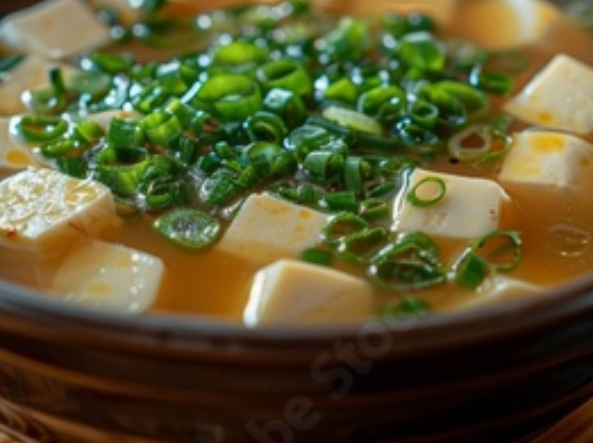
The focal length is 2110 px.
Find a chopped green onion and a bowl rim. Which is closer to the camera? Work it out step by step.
Chopped green onion: at (230, 96), depth: about 38.6 cm
Bowl rim: at (212, 330), depth: about 28.9 cm
Comparison: 28.9 < 38.6
Closer to the camera: bowl rim
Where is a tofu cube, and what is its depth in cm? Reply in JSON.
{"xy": [44, 210], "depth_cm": 35.8}
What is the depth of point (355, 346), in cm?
28.9
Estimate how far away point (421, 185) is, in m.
0.363
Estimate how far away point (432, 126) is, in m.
0.383
